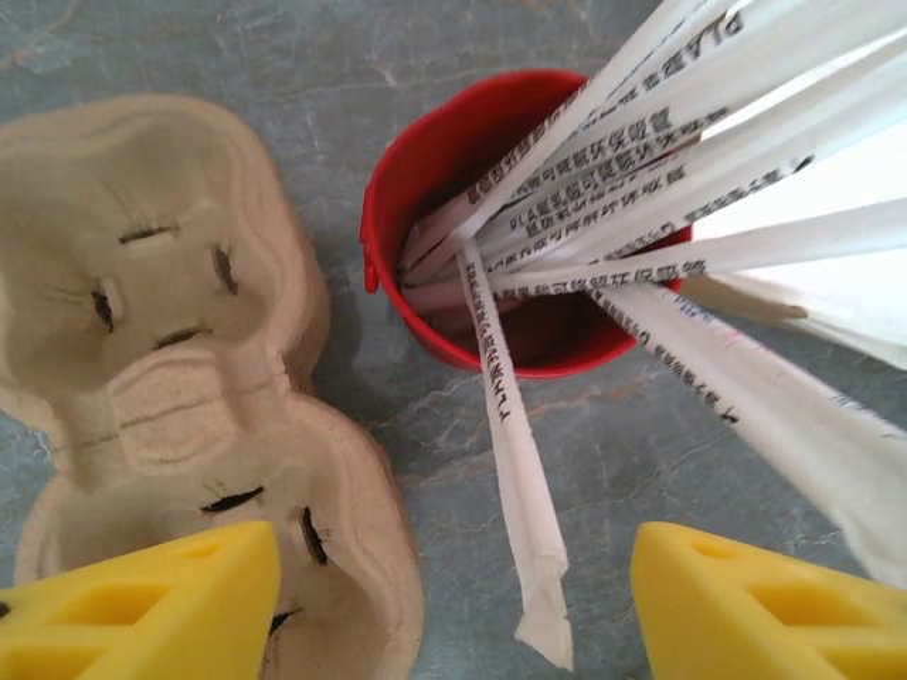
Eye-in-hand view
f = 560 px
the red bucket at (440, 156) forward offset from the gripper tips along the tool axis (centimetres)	13.1
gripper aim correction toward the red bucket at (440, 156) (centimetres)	0.5 left; 4.6 up
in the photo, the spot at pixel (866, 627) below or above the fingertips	below
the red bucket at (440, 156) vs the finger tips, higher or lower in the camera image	higher
